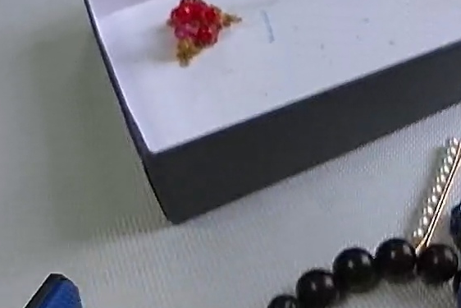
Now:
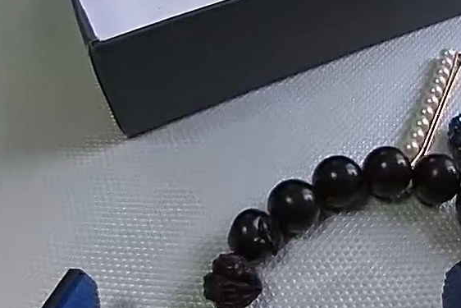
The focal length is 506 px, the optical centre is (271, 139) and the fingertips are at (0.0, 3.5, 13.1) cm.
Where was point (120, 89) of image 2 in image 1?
[169, 190]
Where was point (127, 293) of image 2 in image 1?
out of view
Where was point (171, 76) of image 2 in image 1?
[210, 178]
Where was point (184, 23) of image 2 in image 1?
[224, 133]
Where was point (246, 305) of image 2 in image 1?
out of view
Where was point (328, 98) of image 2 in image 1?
[346, 189]
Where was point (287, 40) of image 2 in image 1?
[310, 141]
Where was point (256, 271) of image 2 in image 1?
out of view
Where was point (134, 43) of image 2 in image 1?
[181, 152]
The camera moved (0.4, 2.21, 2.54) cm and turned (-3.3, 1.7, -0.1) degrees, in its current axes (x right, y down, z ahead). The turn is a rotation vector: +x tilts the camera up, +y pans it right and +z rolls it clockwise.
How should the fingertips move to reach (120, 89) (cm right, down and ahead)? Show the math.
Same point in image 1: (169, 190)
Lens distortion: small
With the camera's turn undone = (169, 190) rotated by (3.3, -1.7, 0.1) degrees = (154, 161)
Parallax in y = 161 - 89 = 72 px
Pixels from centre = 161 - 139 = 22 px
Depth = (focal length * move down - pixels from centre * move ahead) / parallax = (506 * 2.21 - 22 * 2.54) / 72 = (1118.26 - 55.88) / 72 = 1062.38 / 72 = 14.8 cm
Right of the camera = (x - centre x) * depth / focal length = (120 - 271) * 14.8 / 506 = -4.4 cm
Down from the camera = (y - centre y) * depth / focal length = (89 - 139) * 14.8 / 506 = -1.5 cm
Offset = (right, down, depth) - fingertips = (-4.4, -1.5, 14.8) - (0.0, 3.5, 13.1) = (-4.4, -5.0, 1.7) cm
Between the fingers? no
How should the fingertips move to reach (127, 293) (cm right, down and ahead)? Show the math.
Same point in image 1: out of view, so can't triangulate
Depth ≈ 12.8 cm
Right of the camera ≈ -3.9 cm
Down from the camera ≈ 4.1 cm
Offset = (right, down, depth) - fingertips = (-3.9, 4.1, 12.8) - (0.0, 3.5, 13.1) = (-3.9, 0.6, -0.3) cm
Between the fingers? maybe
